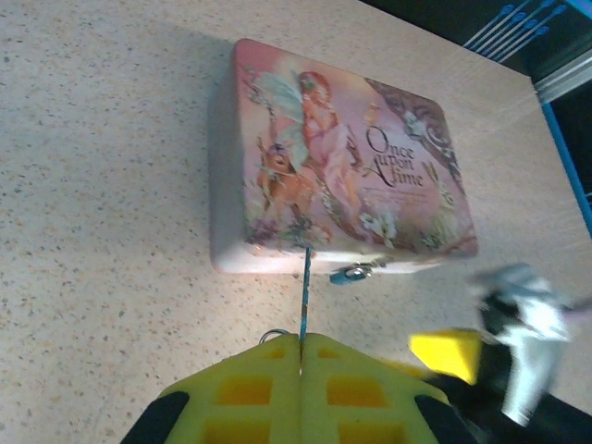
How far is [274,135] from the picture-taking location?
0.884ft

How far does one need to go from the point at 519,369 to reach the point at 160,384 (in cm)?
23.2

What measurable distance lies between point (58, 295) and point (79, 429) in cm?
8.7

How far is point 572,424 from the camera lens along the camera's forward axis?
0.192 metres

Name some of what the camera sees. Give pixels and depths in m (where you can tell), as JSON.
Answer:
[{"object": "key", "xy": [304, 291]}, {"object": "pink tin", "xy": [342, 157], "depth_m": 0.297}]

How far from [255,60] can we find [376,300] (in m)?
0.257

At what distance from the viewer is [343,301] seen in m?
0.355

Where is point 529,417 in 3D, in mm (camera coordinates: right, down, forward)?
(131, 110, 199)

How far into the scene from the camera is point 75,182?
272mm

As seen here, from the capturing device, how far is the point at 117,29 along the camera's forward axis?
13.08 inches

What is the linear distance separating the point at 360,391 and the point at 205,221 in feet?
0.859

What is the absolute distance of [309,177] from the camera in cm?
27.3

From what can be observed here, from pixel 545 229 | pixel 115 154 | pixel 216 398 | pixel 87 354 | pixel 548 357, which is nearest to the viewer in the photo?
pixel 216 398

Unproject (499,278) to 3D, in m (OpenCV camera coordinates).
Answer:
(0.115, 0.032, 0.201)

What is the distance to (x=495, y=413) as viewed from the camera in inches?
7.83

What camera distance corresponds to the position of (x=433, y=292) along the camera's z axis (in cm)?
42.1

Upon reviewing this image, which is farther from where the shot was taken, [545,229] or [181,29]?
[545,229]

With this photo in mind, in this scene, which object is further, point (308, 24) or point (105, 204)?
point (308, 24)
